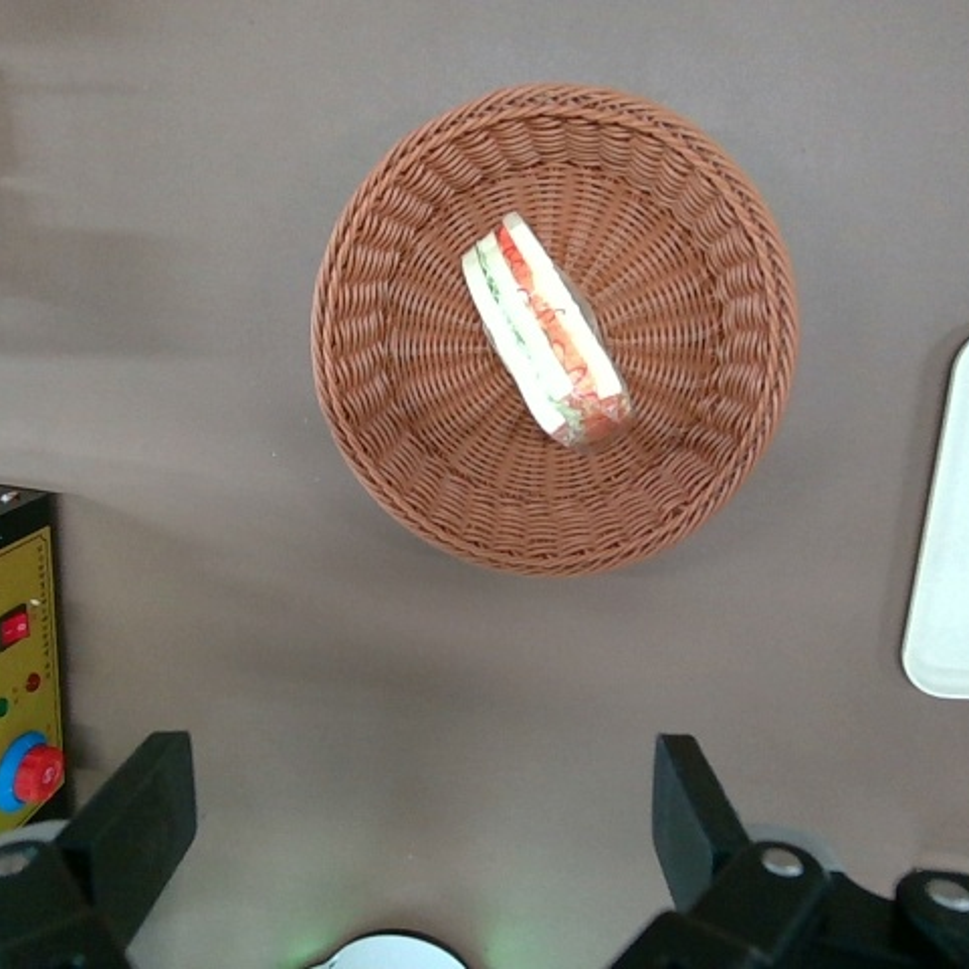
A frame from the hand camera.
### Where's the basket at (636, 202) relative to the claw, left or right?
right

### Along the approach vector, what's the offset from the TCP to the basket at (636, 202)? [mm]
352mm

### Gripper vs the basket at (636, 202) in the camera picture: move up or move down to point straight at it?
up

